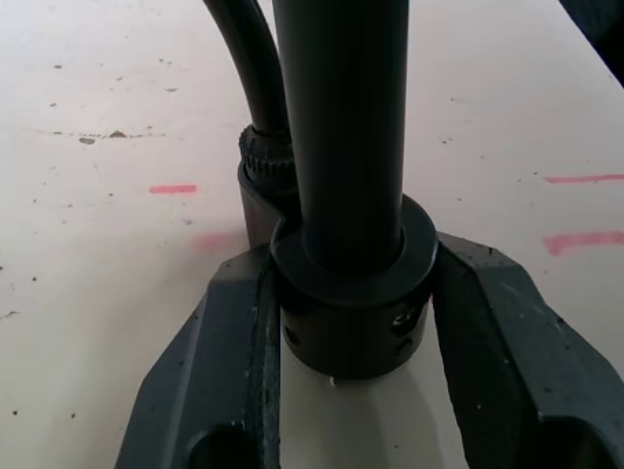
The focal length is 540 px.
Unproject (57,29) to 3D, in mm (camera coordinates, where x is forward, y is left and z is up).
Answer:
(175, 86, 69)

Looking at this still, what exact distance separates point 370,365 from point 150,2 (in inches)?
6.15

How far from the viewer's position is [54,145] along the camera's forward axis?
0.454 ft

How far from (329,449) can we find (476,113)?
107mm

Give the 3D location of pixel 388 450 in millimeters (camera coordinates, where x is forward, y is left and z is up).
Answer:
(97, -13, -38)

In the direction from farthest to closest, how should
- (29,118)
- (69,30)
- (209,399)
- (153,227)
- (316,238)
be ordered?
(69,30) > (29,118) > (153,227) > (316,238) > (209,399)

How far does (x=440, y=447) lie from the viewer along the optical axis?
0.097 meters

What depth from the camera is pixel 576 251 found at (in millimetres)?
128

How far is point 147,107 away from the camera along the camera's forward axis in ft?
0.495

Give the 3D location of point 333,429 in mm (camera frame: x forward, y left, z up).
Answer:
(99, -4, -35)

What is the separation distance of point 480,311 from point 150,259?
0.240ft

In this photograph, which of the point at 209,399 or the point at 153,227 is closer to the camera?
the point at 209,399

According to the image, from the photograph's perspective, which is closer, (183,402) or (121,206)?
(183,402)

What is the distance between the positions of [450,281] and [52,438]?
0.237ft

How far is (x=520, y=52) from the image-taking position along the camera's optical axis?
7.22 inches

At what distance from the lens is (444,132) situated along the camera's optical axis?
153 millimetres

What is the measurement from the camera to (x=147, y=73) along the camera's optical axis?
0.530ft

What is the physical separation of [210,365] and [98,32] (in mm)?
150

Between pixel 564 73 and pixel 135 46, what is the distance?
0.142 m

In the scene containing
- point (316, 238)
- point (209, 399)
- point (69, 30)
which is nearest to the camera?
point (209, 399)

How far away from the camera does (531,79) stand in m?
0.174

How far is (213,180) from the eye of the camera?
0.133 m

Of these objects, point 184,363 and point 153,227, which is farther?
point 153,227
